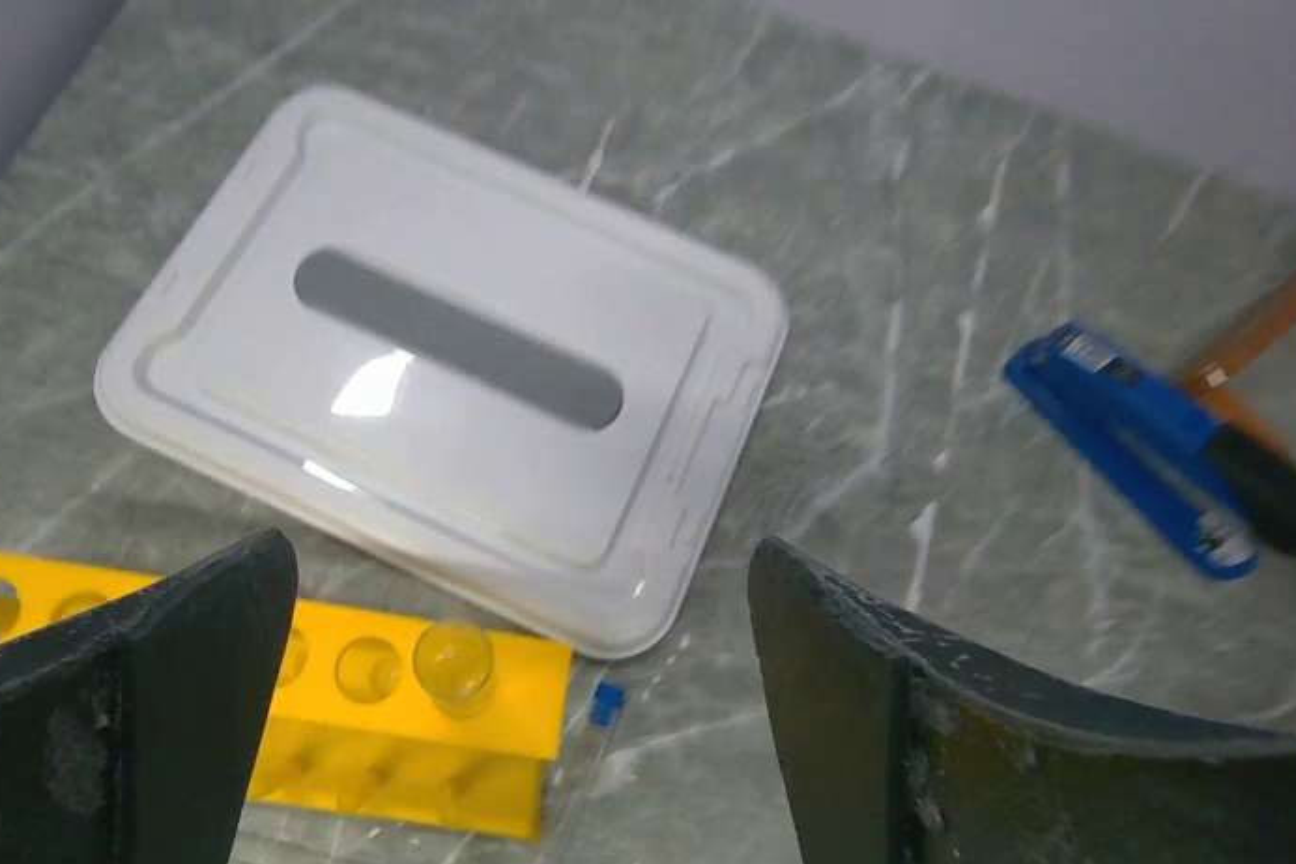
Prompt: As the image shows it, is the yellow tube rack at (382,758) left or right of the small blue cap at (606,702)?
Response: left

Prompt: Does the width of the white lid exceed 600 mm? Write 1 for yes and 0 for no.
Response: 0

Prompt: To get to the white lid, what vertical direction in the photo does the small blue cap at (606,702) need to move in?
Response: up

Prompt: Assuming the camera doesn't move, which way should the white lid be pushed sideways so it sits in the horizontal centre of the image?
Response: right

Prompt: Considering only the image's vertical axis, to reach the white lid, which way does the yellow tube rack at (382,758) need to move?
Response: up

